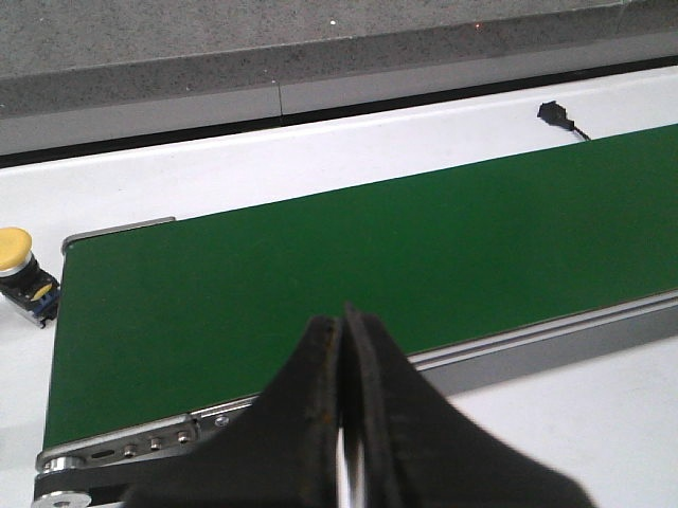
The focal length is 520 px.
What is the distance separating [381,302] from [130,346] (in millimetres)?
154

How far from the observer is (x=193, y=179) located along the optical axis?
50.8 cm

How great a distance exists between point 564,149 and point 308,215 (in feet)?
0.710

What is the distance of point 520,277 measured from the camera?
13.40 inches

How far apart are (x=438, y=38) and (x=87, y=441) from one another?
1.503ft

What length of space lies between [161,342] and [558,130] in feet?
1.468

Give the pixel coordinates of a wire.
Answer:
(556, 114)

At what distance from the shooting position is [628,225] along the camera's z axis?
36.9cm

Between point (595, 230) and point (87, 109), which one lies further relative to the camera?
point (87, 109)

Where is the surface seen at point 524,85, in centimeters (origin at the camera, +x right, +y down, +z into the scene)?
(21.6, -17.0, 61.1)

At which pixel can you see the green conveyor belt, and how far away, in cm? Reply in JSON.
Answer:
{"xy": [349, 264], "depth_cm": 35.1}

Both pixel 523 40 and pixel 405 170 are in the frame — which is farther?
pixel 523 40

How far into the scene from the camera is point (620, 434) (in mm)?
341

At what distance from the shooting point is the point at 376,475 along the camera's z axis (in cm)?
6.8

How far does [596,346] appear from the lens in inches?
14.34

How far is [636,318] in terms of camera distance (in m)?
0.345

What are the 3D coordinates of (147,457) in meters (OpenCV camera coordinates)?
(-0.103, 0.122, 0.282)

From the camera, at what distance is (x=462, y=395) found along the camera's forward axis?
1.183 ft

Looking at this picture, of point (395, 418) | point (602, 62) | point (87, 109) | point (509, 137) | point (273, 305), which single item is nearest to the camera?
point (395, 418)
